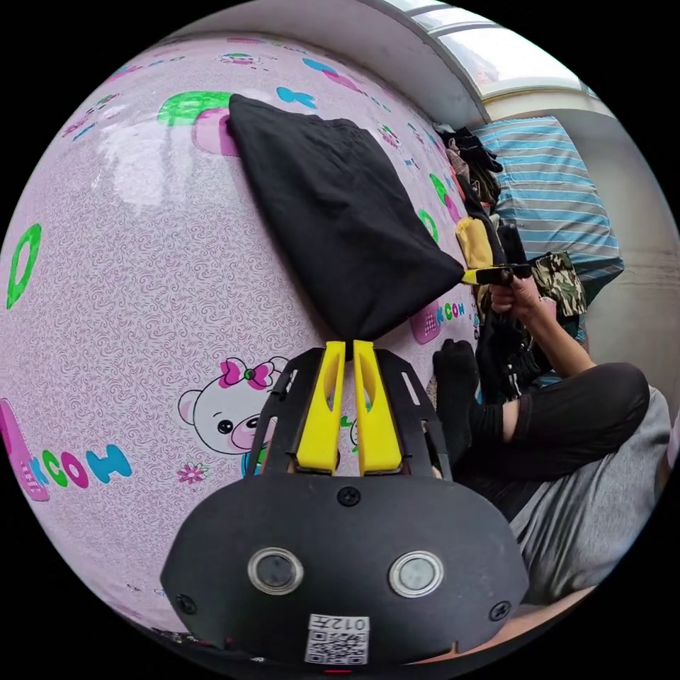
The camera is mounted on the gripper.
please estimate depth for the spot at (199, 361)
I need it in cm. Tell me briefly.
Answer: From the lens, the spot at (199, 361) is about 14.6 cm away.
Could you work out the distance between the spot at (297, 260) and the spot at (357, 180) (cm)? Tell me briefly.
Answer: Measured point to point, the spot at (297, 260) and the spot at (357, 180) are 18.2 cm apart.
For the log: distance between the spot at (325, 444) and the spot at (321, 185) (cm)? Tell me briefly.
Answer: The distance from the spot at (325, 444) to the spot at (321, 185) is 25.4 cm.
How far into the scene is the spot at (325, 444), counting from the camera (cm)? Tell me briefly.
Answer: The spot at (325, 444) lies at roughly 6.7 cm from the camera.
The spot at (199, 361) from the spot at (213, 319), distance (cm)? Tell me briefly.
Answer: The 3D distance between the spot at (199, 361) and the spot at (213, 319) comes to 3.9 cm.
Depth estimate for the spot at (291, 280), please. I need it in cm. Tell me briefly.
Answer: Looking through the camera, the spot at (291, 280) is about 20.2 cm away.
Tell me the distance from the viewpoint to the spot at (321, 185). I need it in cm. Tell me briefly.
Answer: The spot at (321, 185) appears at a camera distance of 18.8 cm.
How far does the spot at (297, 260) lie from the point of view of this shot (cm)? Tell me briefly.
Answer: From the viewpoint of this photo, the spot at (297, 260) is 18.6 cm away.
